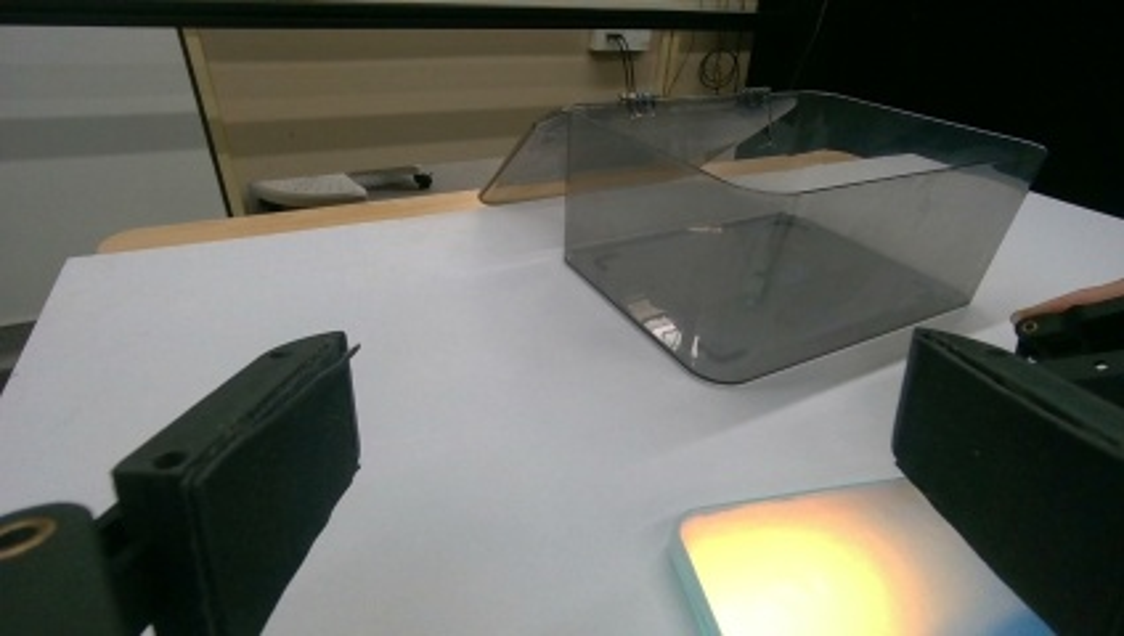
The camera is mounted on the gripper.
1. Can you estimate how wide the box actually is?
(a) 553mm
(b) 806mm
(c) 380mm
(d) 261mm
(d) 261mm
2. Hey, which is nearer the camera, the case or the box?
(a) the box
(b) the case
(b) the case
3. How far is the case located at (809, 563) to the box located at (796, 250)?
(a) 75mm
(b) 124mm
(b) 124mm
